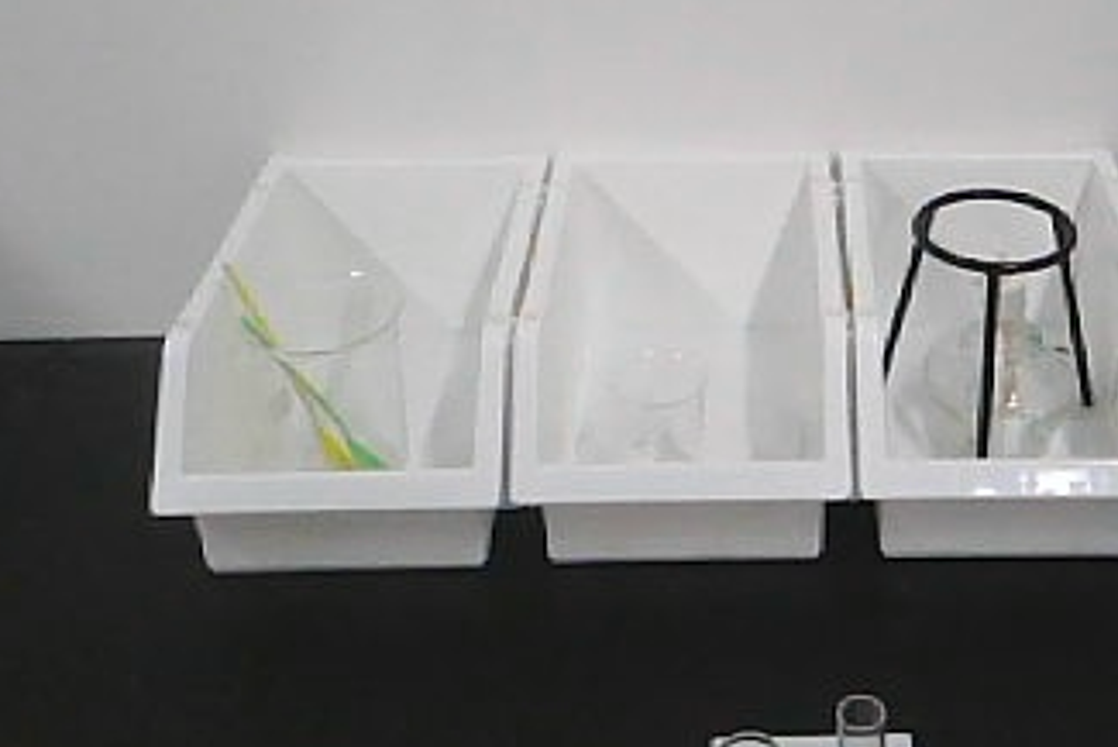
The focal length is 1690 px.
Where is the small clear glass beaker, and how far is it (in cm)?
(665, 387), 92.0 cm
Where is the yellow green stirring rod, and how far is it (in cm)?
(342, 442), 86.0 cm
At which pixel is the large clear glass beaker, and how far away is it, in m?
(335, 342), 0.957 m
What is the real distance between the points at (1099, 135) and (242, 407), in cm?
47.6
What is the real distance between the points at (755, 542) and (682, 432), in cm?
10.4
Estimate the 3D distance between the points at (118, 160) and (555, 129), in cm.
24.6
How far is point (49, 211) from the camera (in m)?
0.961
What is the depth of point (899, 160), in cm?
94.6
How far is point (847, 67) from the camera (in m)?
0.935
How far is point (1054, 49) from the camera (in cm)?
92.7
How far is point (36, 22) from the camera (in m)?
0.917
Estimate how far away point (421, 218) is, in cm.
94.3
